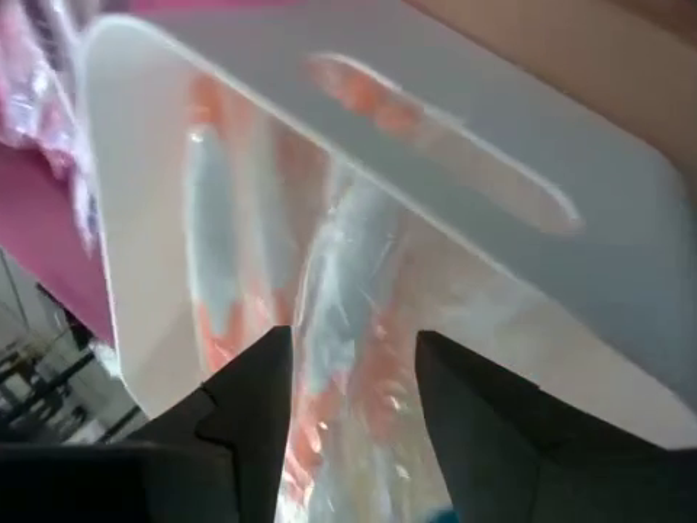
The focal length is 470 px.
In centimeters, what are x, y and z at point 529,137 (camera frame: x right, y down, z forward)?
(3.6, -2.5, 9.9)

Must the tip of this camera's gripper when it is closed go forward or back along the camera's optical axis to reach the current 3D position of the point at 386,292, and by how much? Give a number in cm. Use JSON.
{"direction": "forward", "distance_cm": 2.3}

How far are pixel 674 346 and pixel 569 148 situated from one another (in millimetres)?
47

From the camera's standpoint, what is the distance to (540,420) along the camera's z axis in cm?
6.7

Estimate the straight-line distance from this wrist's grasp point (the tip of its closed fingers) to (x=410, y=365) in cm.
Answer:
4.4

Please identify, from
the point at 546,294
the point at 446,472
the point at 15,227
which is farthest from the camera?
the point at 15,227

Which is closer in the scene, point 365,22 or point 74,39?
point 365,22

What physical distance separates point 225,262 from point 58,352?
4.102 m

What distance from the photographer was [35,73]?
213mm

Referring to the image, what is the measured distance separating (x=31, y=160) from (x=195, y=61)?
273 millimetres

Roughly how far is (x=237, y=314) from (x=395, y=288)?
0.045 metres

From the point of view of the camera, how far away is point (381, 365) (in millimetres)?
143

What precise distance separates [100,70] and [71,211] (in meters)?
0.215

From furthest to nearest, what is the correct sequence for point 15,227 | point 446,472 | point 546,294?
1. point 15,227
2. point 446,472
3. point 546,294

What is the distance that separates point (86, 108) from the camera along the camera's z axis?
3.91 inches

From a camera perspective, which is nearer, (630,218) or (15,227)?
(630,218)

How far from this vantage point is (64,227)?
0.265m

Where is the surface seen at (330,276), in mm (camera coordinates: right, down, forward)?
(-5, 4, 124)

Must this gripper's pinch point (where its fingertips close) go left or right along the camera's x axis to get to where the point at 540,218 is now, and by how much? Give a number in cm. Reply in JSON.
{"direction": "right", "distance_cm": 3.0}

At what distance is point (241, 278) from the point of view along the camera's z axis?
127 mm

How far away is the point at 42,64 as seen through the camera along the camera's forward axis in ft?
0.625

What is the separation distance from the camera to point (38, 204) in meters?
0.269

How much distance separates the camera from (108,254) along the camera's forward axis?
5.41 inches

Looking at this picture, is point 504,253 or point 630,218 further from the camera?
point 630,218

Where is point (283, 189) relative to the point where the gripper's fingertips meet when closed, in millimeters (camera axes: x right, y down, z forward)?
(-18, -38, 6)

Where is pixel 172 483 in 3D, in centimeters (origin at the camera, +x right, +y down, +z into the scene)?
(-1.5, 1.9, 3.9)
